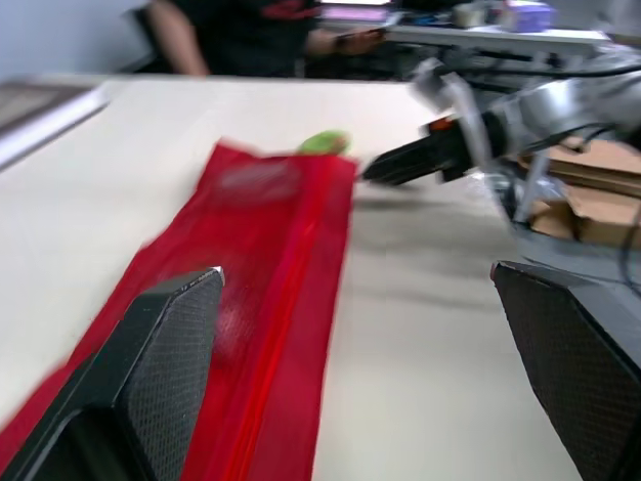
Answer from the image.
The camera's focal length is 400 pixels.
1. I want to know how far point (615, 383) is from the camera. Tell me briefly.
Its depth is about 0.060 m.
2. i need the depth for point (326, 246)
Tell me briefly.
That's 0.334 m.
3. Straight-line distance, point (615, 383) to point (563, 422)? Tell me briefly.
Just about 0.018 m.
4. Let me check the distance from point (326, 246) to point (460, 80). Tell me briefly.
The distance is about 0.197 m.
